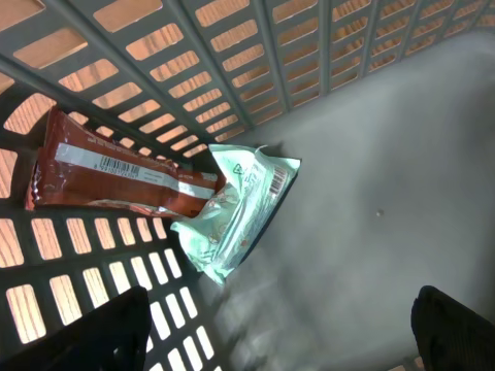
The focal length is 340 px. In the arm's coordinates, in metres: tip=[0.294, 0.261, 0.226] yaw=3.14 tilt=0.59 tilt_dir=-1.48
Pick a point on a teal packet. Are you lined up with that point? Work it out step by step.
Teal packet: at (219, 235)
Where the gripper would land: (292, 253)
Offset right in the picture ≈ -0.057 m
Offset up in the picture ≈ 0.015 m
Picture right, in the arm's axes = (cos(yaw), sin(yaw)) = (cos(3.14), sin(3.14)) = (-1.000, 0.002)
Picture up, in the arm's axes = (-sin(yaw), cos(yaw)) = (-0.002, -1.000)
Move = offset right * picture right + offset up * picture up = -0.057 * (-1.000, 0.002) + 0.015 * (-0.002, -1.000) = (0.057, -0.015) m
Target = tip + move = (0.294, 0.261) + (0.057, -0.015) = (0.351, 0.246) m
Length of the move = sqrt(0.057^2 + (-0.015)^2) = 0.059 m
Lined up (within 0.02 m)? 0.059 >= 0.02, so no
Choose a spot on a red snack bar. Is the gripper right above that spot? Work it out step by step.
Red snack bar: at (93, 173)
Where the gripper would land: (292, 253)
Offset right in the picture ≈ -0.110 m
Offset up in the picture ≈ 0.051 m
Picture right, in the arm's axes = (cos(yaw), sin(yaw)) = (cos(3.14), sin(3.14)) = (-1.000, 0.002)
Picture up, in the arm's axes = (-sin(yaw), cos(yaw)) = (-0.002, -1.000)
Move = offset right * picture right + offset up * picture up = -0.110 * (-1.000, 0.002) + 0.051 * (-0.002, -1.000) = (0.110, -0.051) m
Target = tip + move = (0.294, 0.261) + (0.110, -0.051) = (0.404, 0.210) m
Length of the move = sqrt(0.110^2 + (-0.051)^2) = 0.121 m
Lined up (within 0.02 m)? 0.121 >= 0.02, so no
